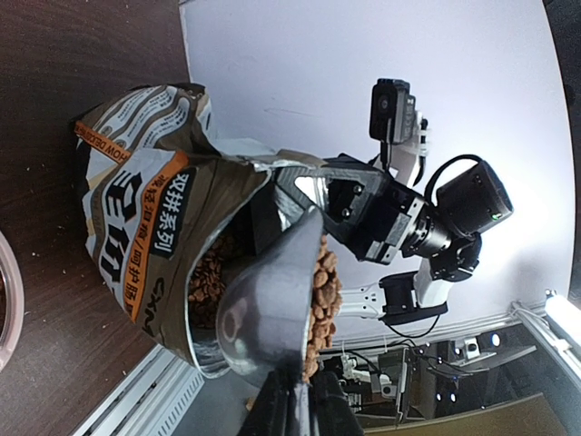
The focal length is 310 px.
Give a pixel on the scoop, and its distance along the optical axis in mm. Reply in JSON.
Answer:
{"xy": [268, 313], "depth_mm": 94}

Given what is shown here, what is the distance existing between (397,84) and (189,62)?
0.614 metres

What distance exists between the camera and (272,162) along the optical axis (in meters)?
0.179

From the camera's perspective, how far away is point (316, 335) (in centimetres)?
12.6

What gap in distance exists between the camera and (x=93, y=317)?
0.971 ft

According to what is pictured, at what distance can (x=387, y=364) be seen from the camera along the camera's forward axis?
75.5cm

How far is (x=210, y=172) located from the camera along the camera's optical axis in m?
0.173

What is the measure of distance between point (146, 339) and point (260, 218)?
0.960ft

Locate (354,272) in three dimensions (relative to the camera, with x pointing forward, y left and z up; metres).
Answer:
(0.754, -0.140, -0.116)

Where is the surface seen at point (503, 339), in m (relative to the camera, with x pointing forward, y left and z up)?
(0.674, -0.564, -0.310)

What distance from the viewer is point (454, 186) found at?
0.259 m

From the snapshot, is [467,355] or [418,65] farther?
[467,355]

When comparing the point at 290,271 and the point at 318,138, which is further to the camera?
the point at 318,138

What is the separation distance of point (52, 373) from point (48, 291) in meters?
0.087

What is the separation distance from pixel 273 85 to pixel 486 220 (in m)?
0.584

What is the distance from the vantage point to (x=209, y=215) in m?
0.162

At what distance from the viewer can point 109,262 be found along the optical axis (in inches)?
7.65

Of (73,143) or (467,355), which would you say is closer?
(73,143)
